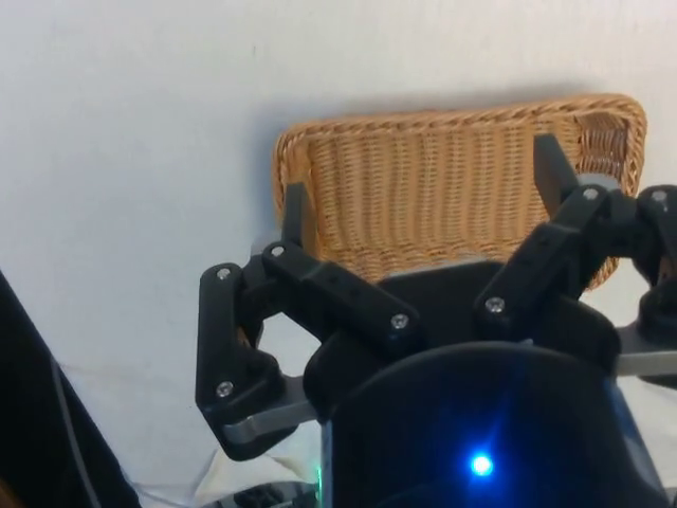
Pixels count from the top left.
Query: How far apart, point to point, are the surface at (72,304) and the surface at (52,266)? [centimeters]
Result: 5.2 centimeters.
Query: Identify whichever of the surface at (435,102) and the surface at (605,288) lies farther from the camera.
Result: The surface at (605,288).
Query: What's the distance from my viewpoint to the surface at (52,266)? [centimeters]
Result: 63.9 centimeters.
Query: How much is the distance from the surface at (455,23) to the surface at (264,59)? [centimeters]
Result: 15.1 centimeters.
Query: How far away does the surface at (455,23) sit from the point where this was shot? [centimeters]
Result: 50.2 centimeters.
Query: What's the range from the camera to the surface at (133,478)? [centimeters]
Result: 88.1 centimeters.
Query: Give an estimate of the distance between the surface at (435,102) and the surface at (133,478). [centimeters]
Result: 65.4 centimeters.
